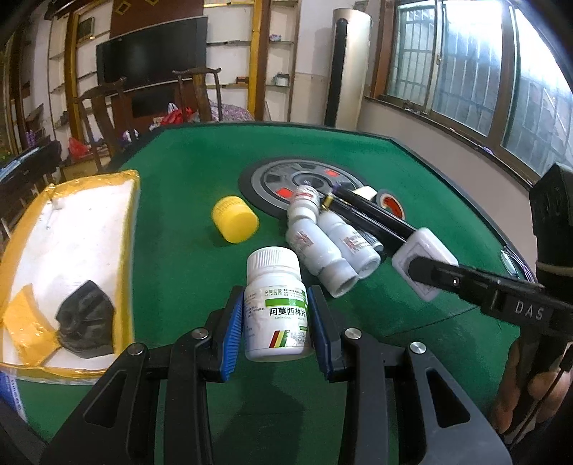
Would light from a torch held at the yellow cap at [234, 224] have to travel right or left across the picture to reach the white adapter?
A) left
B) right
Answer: B)
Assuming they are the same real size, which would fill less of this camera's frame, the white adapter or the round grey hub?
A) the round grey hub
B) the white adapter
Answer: A)
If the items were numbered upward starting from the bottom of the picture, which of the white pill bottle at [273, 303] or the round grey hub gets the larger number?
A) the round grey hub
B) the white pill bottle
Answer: A)
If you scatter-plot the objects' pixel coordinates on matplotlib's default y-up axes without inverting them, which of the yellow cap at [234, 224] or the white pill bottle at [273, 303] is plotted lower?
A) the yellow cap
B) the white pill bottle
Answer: A)
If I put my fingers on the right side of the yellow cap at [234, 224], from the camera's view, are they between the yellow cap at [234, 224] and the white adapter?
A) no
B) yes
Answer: B)
